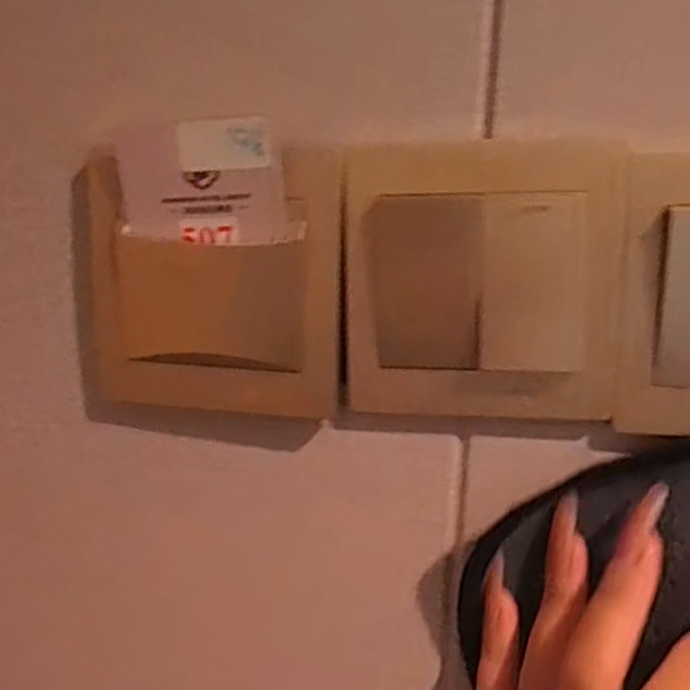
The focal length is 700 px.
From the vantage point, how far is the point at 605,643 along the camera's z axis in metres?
0.206

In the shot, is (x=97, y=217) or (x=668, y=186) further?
(x=97, y=217)

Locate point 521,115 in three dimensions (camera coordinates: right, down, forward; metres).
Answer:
(0.054, -0.071, 0.216)

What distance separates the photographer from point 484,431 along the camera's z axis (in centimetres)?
23.6

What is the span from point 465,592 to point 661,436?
0.272 ft

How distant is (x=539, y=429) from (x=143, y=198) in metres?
0.151

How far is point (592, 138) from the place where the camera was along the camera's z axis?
0.212m

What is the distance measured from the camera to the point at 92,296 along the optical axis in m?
0.243

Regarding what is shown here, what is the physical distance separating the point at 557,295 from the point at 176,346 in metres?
0.127

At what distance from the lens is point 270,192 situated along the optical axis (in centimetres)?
22.0

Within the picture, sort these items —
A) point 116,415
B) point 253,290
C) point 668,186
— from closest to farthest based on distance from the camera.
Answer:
point 668,186 → point 253,290 → point 116,415

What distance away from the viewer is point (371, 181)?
22.1 centimetres

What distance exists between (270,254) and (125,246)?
5.0 cm

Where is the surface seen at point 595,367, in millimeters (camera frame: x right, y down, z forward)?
(79, 7, 221)

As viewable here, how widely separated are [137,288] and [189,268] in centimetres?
2.0

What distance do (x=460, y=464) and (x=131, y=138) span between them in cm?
15.2

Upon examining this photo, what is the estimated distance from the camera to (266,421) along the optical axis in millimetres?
247

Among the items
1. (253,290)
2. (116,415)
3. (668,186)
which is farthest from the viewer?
(116,415)

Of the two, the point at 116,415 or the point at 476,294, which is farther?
the point at 116,415

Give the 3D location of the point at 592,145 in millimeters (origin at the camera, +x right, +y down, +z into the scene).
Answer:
(75, -60, 212)

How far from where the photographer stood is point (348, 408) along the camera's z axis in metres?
0.238

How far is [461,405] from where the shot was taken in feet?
0.763

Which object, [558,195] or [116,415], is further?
[116,415]
